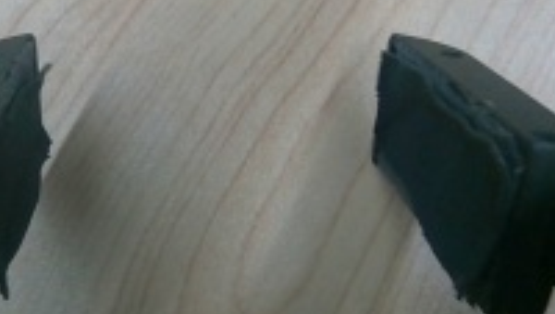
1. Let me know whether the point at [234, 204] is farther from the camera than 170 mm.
No
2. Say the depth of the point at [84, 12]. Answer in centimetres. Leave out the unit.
11.2
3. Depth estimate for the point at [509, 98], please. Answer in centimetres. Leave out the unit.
8.2
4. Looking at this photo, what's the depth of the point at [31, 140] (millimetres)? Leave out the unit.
86
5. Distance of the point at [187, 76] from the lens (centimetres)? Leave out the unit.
11.2
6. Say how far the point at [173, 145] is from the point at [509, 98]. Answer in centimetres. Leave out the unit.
5.5
